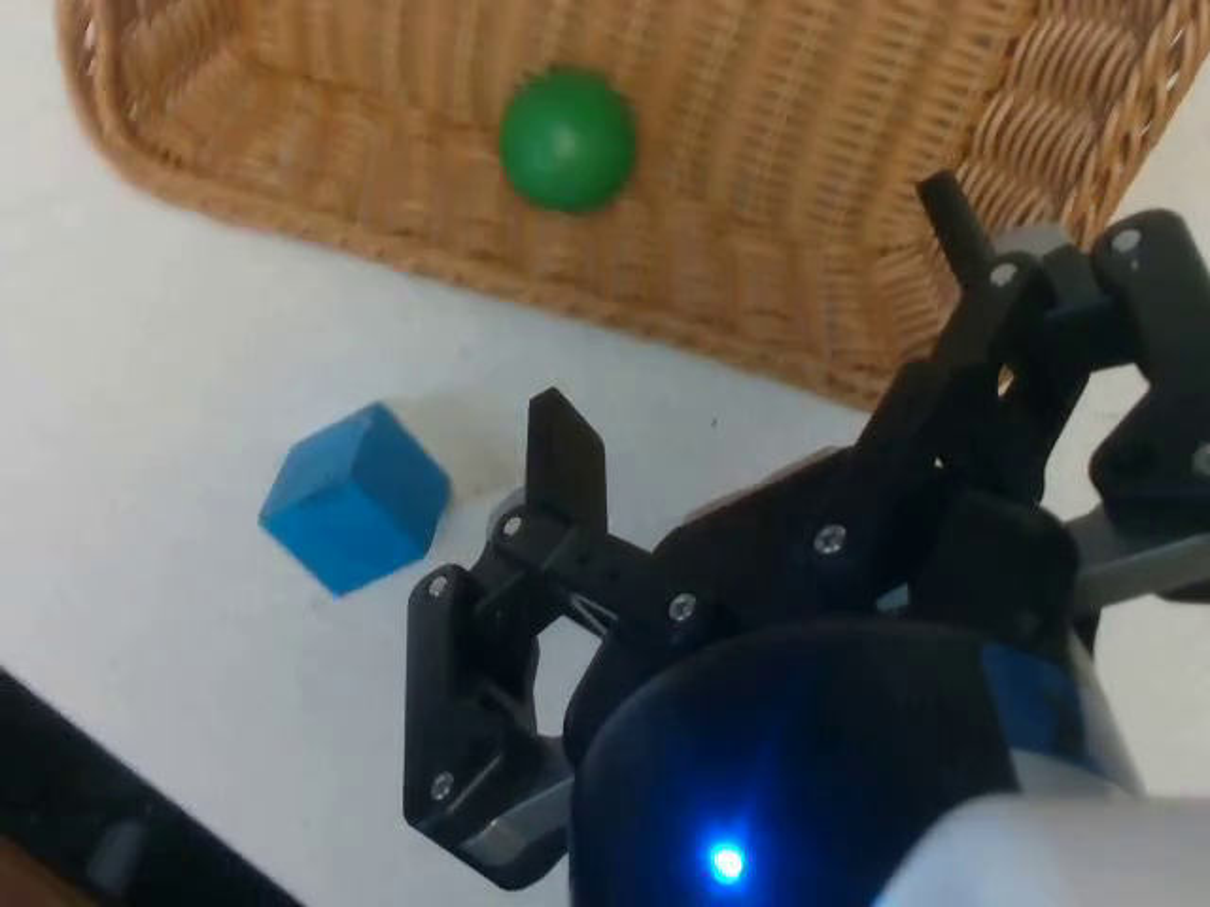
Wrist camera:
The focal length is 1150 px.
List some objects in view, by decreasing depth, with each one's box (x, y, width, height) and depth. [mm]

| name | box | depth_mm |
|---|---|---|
| blue cube | [259, 404, 191, 191] | 439 |
| wicker basket | [57, 0, 1153, 404] | 393 |
| green ball | [499, 68, 138, 146] | 341 |

